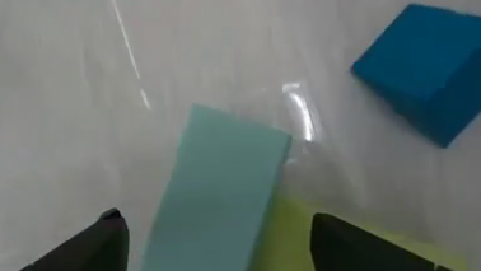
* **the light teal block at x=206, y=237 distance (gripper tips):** 6 mm
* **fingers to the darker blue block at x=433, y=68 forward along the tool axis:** 23 mm
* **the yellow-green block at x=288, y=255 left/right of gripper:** right
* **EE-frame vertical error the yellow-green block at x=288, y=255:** 15 mm down
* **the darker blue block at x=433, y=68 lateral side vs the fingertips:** right
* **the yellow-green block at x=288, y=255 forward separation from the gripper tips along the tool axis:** 11 mm
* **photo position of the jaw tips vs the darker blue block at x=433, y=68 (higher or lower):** lower
